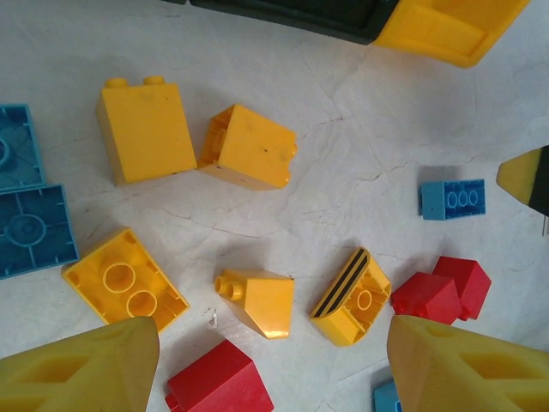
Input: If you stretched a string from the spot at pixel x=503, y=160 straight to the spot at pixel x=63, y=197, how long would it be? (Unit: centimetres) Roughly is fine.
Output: 41 centimetres.
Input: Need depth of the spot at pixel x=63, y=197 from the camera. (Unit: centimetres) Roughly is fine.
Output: 13 centimetres.
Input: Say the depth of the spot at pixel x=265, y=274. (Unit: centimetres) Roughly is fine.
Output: 19 centimetres.
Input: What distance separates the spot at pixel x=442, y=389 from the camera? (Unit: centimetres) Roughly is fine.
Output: 7 centimetres.
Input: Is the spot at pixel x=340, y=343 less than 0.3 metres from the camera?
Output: Yes.
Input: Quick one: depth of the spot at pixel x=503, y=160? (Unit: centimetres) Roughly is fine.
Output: 36 centimetres.
